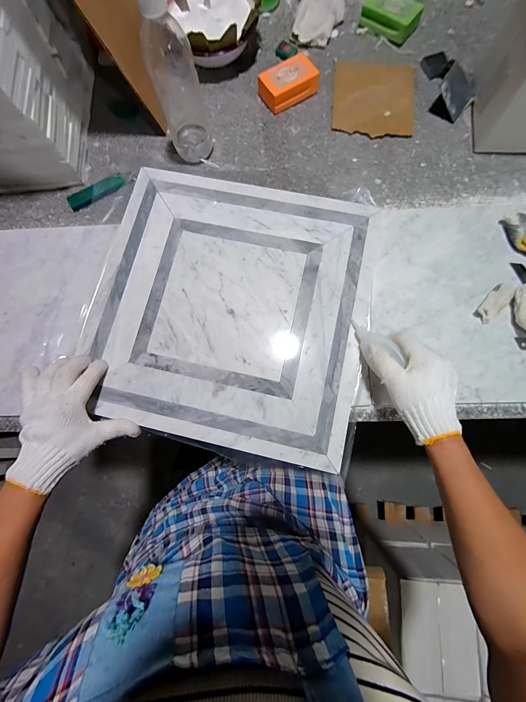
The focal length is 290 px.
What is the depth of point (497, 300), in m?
0.415
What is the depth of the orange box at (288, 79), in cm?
50.7
